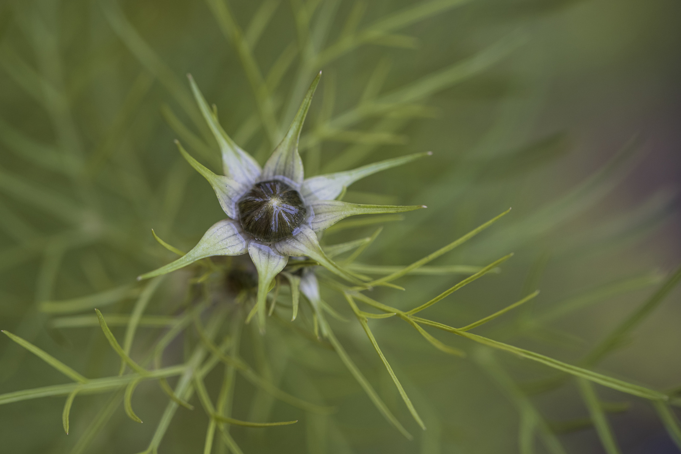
Prompt: Guess how far the pale green petal-like sepal at (348,178) is from the lens. Use cm.
Response: 6.2

Prompt: Is the separation between the dark green seed capsule at (271,211) and the camera under 3.6 centimetres? Answer yes or no.
Response: no

Prompt: How far off is the dark green seed capsule at (271,211) from the pale green petal-like sepal at (348,178)? Use cm.
Response: 0.9

